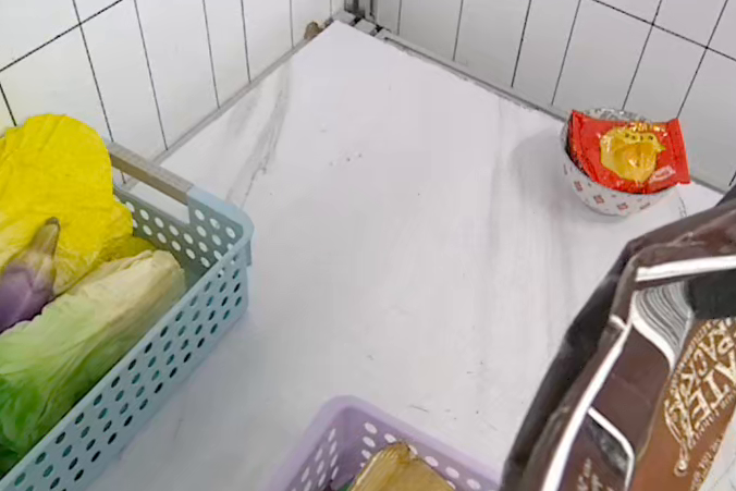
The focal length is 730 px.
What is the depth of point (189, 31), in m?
0.67
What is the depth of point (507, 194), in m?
0.71
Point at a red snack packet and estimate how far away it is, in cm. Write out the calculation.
Location: (634, 156)
Edges: (568, 149), (687, 160)
Span in pixels = sqrt((687 - 568)^2 + (160 - 149)^2) = 120 px
Physical span: about 11.1 cm
Depth = focal length * physical span / span in pixels = 730 * 11.1 / 120 = 67.5 cm
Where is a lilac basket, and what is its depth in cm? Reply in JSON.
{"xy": [351, 428], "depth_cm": 47.2}
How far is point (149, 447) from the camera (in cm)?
51.4
